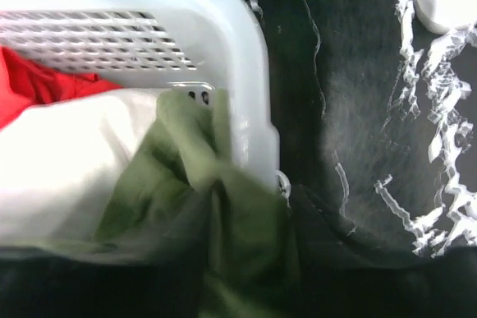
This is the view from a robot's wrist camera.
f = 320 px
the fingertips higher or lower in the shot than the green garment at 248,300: higher
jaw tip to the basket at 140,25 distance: 0.10m
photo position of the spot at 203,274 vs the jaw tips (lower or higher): lower
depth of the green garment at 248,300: 0.12m
